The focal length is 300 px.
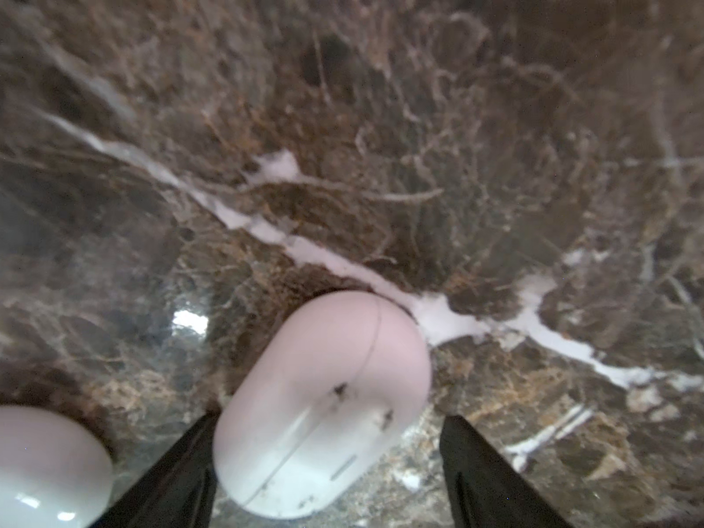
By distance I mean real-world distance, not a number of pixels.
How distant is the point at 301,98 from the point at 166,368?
7.7 cm

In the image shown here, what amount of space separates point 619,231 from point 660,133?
0.070ft

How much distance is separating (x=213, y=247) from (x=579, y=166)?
87mm

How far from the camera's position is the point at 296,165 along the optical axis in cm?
6.4

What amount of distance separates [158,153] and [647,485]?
207mm

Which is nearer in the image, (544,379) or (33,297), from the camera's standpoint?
(33,297)

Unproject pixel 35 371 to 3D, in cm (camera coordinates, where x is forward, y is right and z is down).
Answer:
(7.7, -9.0, 2.9)

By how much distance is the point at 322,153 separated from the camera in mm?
63

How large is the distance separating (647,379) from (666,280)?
36 mm

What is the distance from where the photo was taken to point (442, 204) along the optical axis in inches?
2.80

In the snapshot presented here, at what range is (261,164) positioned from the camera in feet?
0.205

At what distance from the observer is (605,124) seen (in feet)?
0.223

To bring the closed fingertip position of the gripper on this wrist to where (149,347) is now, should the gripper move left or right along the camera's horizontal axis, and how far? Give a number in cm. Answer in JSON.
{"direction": "left", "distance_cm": 4.9}

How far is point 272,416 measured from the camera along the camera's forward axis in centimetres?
6.7

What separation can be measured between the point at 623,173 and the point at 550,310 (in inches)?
1.42

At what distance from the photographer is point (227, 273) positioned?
72 millimetres

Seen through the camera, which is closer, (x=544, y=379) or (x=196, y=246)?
(x=196, y=246)

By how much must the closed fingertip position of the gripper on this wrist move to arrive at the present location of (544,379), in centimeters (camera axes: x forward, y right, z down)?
(0.4, 6.8, -1.6)

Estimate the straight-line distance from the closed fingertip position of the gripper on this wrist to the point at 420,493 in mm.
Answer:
53

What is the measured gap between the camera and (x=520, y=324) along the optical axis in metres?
0.089

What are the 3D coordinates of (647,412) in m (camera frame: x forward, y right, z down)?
(0.111, 0.103, 0.049)

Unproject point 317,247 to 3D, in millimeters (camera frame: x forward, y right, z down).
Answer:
(72, -9, -4)

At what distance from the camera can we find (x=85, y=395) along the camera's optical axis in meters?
0.082

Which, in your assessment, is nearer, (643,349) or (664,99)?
(664,99)

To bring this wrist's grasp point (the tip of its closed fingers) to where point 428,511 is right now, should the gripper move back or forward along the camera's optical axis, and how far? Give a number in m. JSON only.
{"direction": "forward", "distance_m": 0.029}
